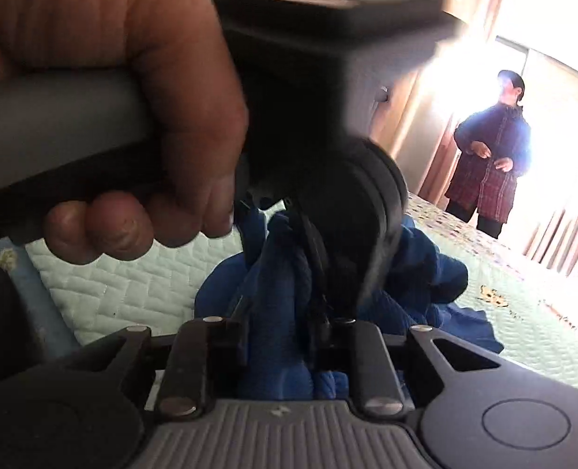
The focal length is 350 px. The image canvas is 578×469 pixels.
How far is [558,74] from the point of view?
7.307 feet

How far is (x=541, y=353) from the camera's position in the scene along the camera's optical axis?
409 millimetres

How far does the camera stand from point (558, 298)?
2.677 feet

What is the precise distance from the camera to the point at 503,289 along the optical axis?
0.67 m

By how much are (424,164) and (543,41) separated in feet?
5.70

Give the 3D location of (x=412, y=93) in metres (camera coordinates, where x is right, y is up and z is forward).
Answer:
(0.891, 1.004, 2.265)

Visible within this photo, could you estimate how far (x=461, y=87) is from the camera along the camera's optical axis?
2129 millimetres

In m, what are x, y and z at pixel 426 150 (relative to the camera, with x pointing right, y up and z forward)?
(0.977, 0.586, 2.303)

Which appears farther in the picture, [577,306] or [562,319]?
[577,306]

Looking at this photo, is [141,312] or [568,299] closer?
[141,312]

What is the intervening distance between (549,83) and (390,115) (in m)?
1.70

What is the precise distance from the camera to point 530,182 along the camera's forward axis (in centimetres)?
214.9

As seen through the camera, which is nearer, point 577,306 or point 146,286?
point 146,286

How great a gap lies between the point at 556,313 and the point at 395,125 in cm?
194.7

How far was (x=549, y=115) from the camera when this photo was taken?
2329 mm

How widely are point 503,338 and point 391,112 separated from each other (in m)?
2.23

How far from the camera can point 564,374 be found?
36.5 centimetres

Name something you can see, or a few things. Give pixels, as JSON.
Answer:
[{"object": "person", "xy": [492, 149]}]
